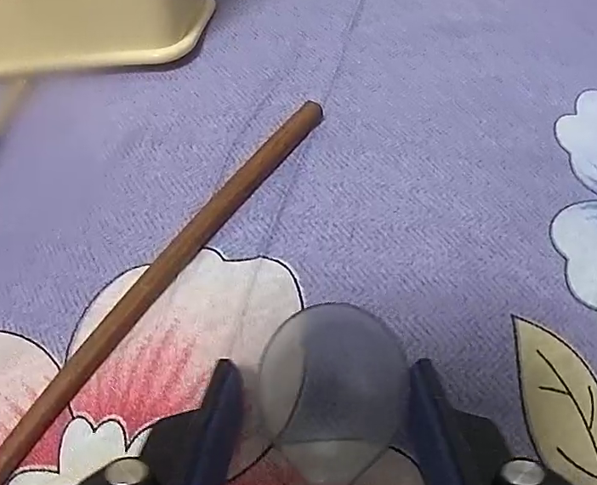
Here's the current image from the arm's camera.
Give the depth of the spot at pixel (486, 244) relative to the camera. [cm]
14.9 cm

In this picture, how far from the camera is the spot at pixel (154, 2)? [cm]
17.9 cm

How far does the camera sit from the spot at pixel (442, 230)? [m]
0.153 m

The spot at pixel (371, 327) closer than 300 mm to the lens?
yep

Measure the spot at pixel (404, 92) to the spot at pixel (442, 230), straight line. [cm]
6.3 cm

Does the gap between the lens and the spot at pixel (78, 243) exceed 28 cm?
nope

